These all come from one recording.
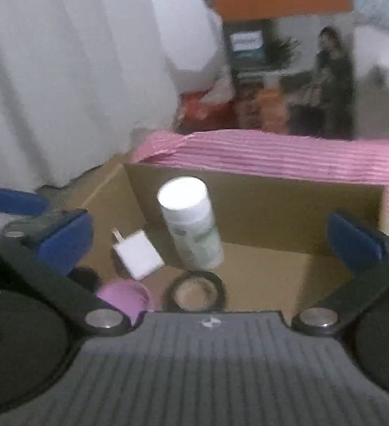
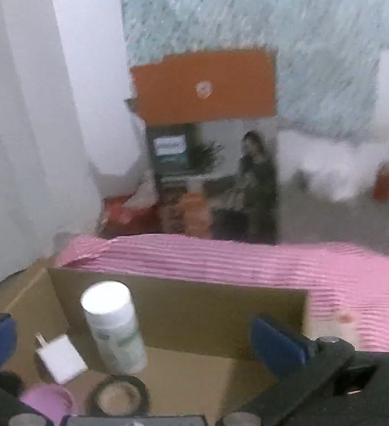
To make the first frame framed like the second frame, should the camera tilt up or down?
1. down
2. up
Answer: 2
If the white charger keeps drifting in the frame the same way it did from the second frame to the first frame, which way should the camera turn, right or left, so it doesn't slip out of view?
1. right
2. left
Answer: 1
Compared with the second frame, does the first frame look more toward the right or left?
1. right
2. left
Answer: 2
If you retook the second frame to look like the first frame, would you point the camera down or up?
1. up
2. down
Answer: 2
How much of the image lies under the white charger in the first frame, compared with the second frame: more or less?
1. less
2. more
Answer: 2
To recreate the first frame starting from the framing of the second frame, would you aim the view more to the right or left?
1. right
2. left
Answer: 2
